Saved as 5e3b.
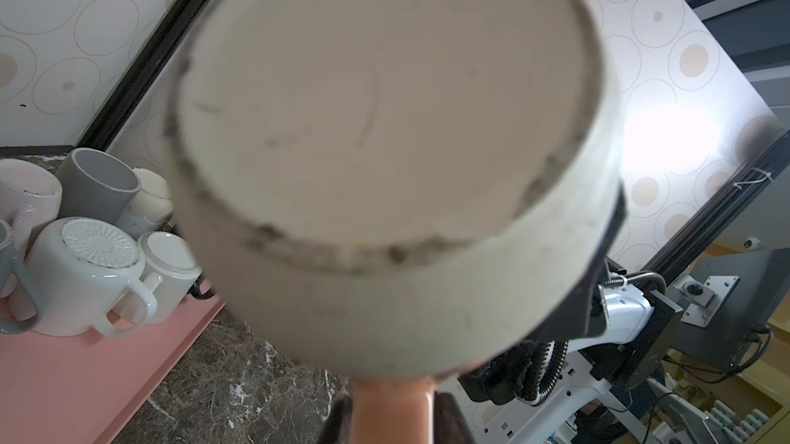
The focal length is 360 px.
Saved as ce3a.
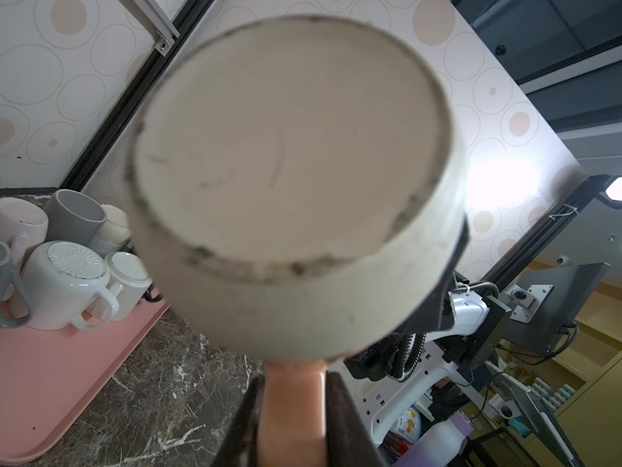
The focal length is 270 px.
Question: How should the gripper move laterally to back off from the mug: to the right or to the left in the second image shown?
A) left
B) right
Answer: B) right

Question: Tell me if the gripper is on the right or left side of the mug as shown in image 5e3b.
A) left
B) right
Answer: B) right

